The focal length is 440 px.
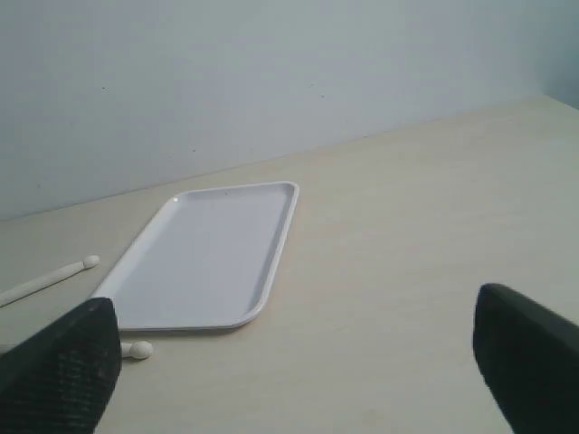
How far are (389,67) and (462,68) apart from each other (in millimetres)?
108

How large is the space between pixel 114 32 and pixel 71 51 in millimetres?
66

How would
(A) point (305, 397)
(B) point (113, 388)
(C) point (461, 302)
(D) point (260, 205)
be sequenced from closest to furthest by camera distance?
1. (B) point (113, 388)
2. (A) point (305, 397)
3. (C) point (461, 302)
4. (D) point (260, 205)

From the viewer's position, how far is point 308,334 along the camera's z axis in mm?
376

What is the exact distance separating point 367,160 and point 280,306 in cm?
29.3

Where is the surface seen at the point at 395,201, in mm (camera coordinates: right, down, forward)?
(127, 1, 524)

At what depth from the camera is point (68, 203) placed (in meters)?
0.717

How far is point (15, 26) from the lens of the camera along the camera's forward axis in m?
0.578

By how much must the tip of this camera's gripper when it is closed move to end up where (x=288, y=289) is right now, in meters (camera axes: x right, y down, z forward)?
(-0.001, 0.053, 0.310)

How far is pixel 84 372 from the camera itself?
102 millimetres

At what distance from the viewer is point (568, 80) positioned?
67.2cm

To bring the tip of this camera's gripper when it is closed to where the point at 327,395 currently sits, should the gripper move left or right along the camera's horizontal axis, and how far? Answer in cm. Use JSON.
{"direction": "right", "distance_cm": 2.7}

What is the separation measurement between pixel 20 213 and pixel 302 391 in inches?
23.58

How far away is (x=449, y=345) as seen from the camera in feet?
1.110

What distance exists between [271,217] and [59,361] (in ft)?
1.503

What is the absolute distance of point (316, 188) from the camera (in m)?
0.591

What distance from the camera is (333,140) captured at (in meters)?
0.694

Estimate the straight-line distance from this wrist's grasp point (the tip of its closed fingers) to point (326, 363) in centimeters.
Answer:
24.7

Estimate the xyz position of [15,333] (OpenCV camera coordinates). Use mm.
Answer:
(-278, 136, 460)

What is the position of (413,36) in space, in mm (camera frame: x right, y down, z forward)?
(174, -226, 621)

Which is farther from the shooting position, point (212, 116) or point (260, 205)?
point (212, 116)

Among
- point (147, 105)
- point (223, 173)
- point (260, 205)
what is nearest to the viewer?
point (260, 205)

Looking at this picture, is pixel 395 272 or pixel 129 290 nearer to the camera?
pixel 395 272

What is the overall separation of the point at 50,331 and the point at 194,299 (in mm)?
357

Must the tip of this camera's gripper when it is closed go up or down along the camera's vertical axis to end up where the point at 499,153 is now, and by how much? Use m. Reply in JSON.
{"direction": "up", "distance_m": 0.093}

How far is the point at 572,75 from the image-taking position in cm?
66.8

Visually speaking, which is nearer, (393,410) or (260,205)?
(393,410)
